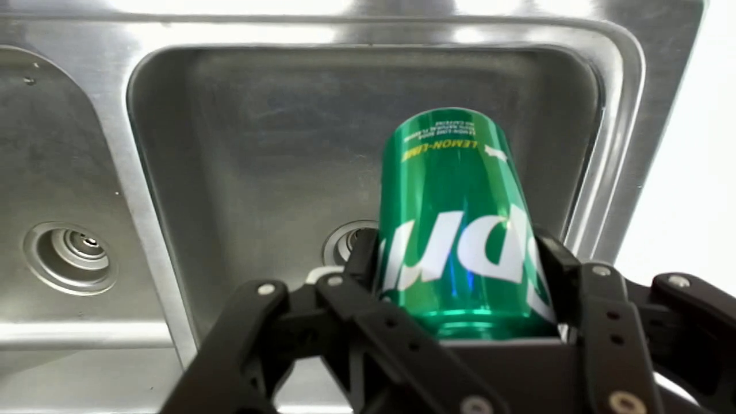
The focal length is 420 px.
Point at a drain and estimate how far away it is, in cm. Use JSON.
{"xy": [67, 256], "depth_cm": 56.5}
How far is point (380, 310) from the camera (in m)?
0.099
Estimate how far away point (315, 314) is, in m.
0.114
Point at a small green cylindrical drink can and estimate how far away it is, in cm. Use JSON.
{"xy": [461, 273], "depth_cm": 12.3}
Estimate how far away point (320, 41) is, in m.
0.287
